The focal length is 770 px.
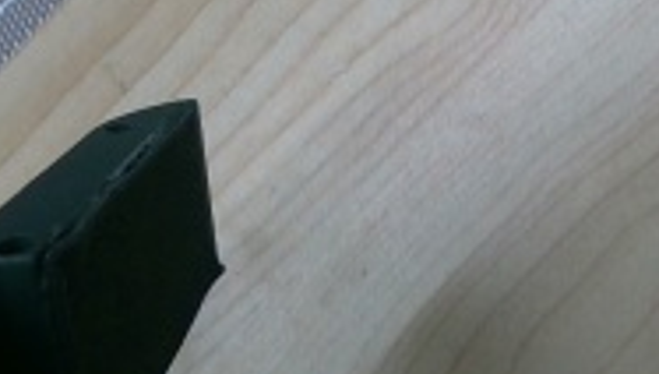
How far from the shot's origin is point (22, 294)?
0.236ft

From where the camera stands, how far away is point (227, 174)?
5.80 inches

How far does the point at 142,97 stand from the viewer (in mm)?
161

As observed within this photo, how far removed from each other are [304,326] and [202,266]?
3.6 centimetres

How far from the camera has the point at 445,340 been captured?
12.1cm

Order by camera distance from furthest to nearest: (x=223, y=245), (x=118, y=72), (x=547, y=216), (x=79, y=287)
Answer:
(x=118, y=72), (x=223, y=245), (x=547, y=216), (x=79, y=287)

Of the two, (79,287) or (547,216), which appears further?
(547,216)

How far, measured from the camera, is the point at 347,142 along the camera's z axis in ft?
0.455

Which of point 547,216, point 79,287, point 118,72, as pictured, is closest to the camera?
point 79,287

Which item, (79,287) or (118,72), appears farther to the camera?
(118,72)

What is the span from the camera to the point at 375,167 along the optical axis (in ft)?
0.443

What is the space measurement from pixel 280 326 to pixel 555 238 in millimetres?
49

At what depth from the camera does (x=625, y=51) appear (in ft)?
0.399

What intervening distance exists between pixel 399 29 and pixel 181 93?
0.046 m

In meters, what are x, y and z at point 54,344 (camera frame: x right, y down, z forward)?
(-0.024, 0.014, 0.073)

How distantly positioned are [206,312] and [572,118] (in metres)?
0.073

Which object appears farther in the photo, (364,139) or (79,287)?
(364,139)

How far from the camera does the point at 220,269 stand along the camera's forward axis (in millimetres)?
108

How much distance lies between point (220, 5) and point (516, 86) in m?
0.065

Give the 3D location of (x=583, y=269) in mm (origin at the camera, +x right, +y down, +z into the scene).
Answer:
(40, 13, 115)

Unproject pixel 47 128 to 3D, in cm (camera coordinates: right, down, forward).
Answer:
(-5.7, -1.2, 16.9)

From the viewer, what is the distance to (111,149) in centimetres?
9.2

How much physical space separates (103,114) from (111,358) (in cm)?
9.2
